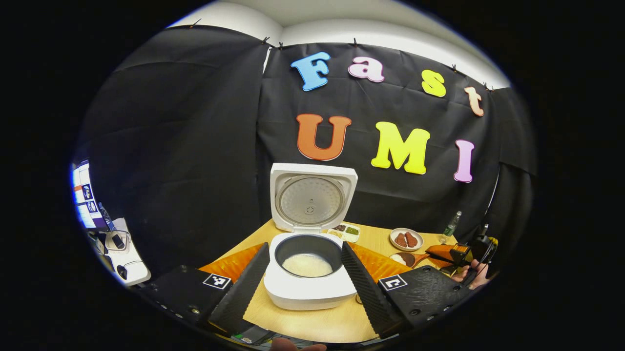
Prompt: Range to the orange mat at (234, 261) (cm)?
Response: 9.3 centimetres.

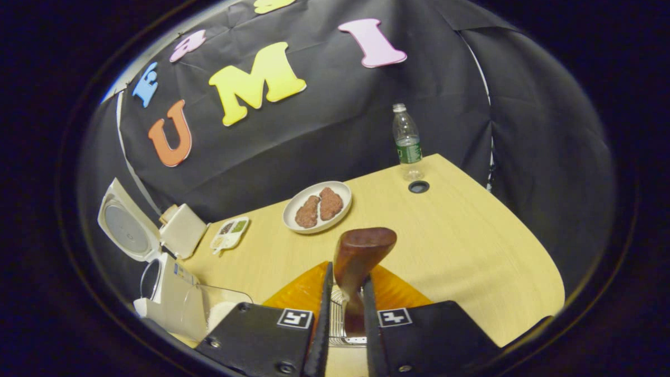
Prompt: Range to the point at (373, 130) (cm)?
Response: 59.8 centimetres.

